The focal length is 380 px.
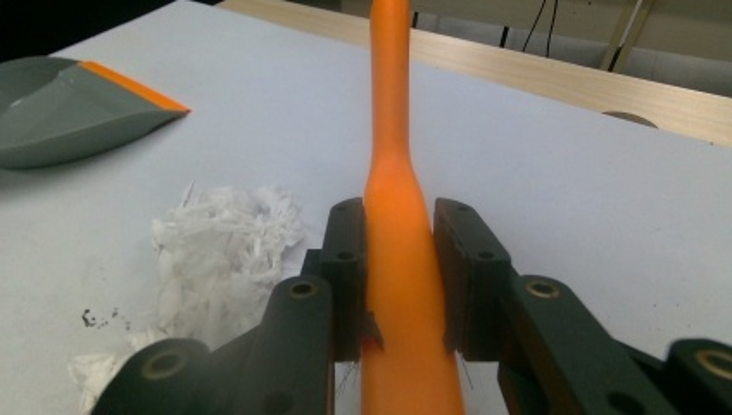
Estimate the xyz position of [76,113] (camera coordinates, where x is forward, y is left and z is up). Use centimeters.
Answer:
(32.0, 24.8, 8.0)

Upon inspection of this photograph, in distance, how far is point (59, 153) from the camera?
0.27 metres

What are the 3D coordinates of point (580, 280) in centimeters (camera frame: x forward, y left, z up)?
(18.1, -10.5, -3.6)

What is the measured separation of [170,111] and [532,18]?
1.28 metres

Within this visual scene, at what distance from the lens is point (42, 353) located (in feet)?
0.58

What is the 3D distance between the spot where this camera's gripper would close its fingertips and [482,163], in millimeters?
150

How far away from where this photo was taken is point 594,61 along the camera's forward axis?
125.0 cm

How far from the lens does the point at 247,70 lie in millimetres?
354

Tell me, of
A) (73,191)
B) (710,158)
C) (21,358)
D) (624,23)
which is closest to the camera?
(21,358)

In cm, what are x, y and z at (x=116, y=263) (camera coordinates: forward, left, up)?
(21.1, 14.1, -3.2)

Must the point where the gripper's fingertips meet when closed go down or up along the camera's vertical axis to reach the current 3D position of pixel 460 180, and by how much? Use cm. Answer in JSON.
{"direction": "up", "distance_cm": 2.3}

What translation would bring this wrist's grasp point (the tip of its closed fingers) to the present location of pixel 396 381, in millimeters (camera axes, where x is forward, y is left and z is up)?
(-38, 3, -28)

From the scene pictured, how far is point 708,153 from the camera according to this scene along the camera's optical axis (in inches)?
9.16

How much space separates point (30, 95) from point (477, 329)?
450 millimetres

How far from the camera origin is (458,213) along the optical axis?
96 millimetres

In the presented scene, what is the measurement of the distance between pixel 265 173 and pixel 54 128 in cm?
20.2

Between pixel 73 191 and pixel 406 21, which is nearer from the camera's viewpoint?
pixel 406 21

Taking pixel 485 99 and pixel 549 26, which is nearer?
pixel 485 99

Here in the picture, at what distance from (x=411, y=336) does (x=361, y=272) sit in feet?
0.06

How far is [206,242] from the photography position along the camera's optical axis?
0.22 meters

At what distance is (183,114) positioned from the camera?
0.31 metres

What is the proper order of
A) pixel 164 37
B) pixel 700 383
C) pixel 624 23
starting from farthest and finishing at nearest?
pixel 624 23
pixel 164 37
pixel 700 383

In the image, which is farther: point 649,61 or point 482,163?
point 649,61

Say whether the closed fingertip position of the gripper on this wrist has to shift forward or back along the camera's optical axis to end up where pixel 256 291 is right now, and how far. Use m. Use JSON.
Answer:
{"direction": "forward", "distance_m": 0.079}

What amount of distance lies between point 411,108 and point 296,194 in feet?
0.39

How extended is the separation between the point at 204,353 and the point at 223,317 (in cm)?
13.4

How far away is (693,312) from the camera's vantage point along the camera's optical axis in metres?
0.17
